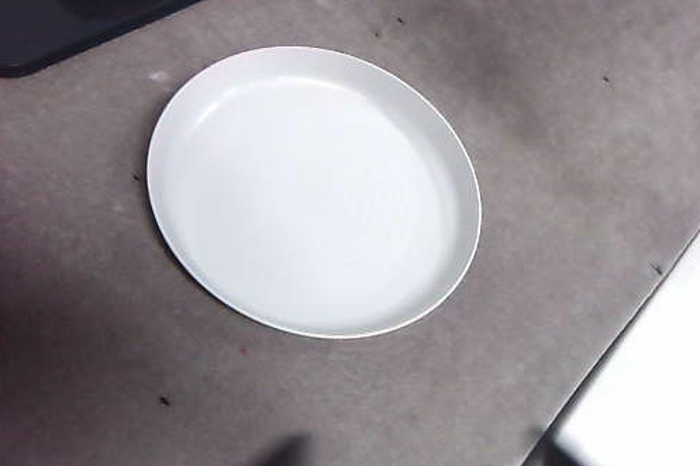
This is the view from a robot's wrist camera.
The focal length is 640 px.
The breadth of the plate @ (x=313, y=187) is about 0.187 m.
